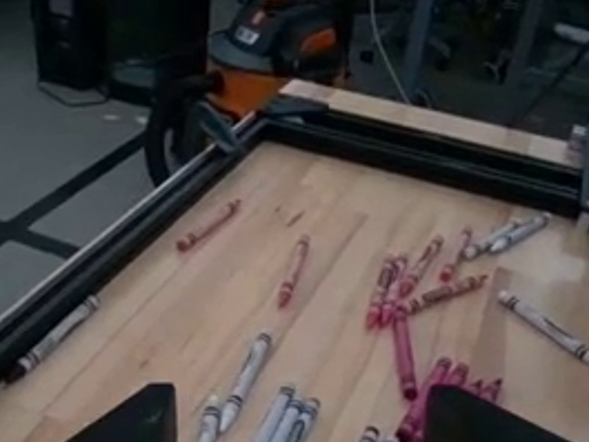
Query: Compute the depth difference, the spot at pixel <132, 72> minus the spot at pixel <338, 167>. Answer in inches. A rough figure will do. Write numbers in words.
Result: Ninety inches.
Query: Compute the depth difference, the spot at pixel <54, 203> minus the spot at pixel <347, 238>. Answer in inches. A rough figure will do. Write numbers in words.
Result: Sixty-five inches.
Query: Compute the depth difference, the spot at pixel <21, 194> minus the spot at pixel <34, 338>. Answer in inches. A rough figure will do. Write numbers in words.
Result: Seventy-three inches.
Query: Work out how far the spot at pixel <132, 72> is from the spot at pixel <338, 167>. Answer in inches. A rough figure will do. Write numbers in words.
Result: Ninety-seven inches.
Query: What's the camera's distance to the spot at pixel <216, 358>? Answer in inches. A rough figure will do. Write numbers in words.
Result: Seventeen inches.
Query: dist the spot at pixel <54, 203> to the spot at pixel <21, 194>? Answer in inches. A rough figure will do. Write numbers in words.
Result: Five inches.
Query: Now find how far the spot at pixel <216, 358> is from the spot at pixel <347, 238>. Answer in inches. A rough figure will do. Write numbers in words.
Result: Seven inches.
